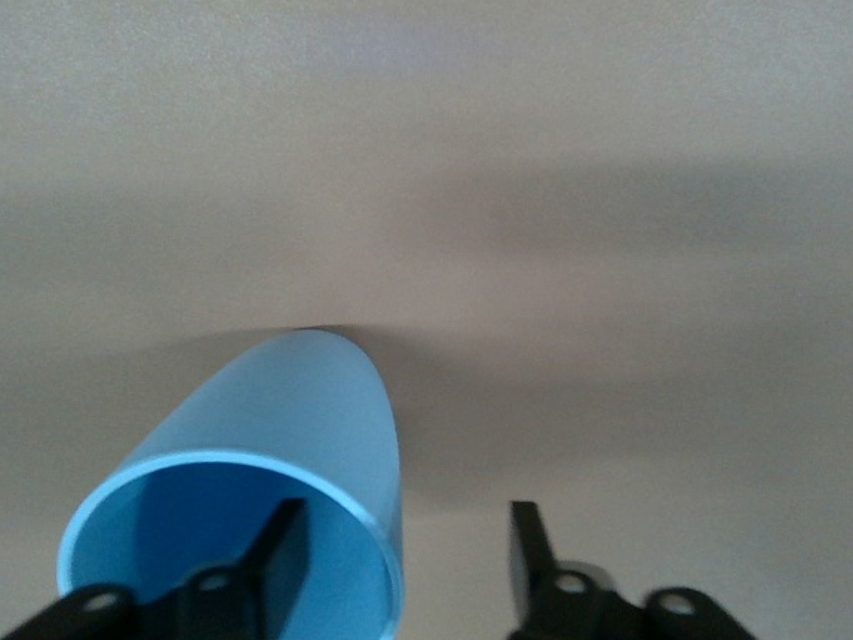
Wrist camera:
[request] Does the light blue cup at (291, 425) lie on the left-hand or right-hand side of the gripper?
[A] left
[B] right
[reply] [A]
[request] gripper cam: up or down to line up with the light blue cup at (291, 425)?
[A] up
[B] down
[reply] [A]
[request] At what distance from the camera does the light blue cup at (291, 425) appear?
[A] 2.9 inches
[B] 1.6 inches
[C] 5.4 inches
[D] 0.9 inches
[reply] [C]
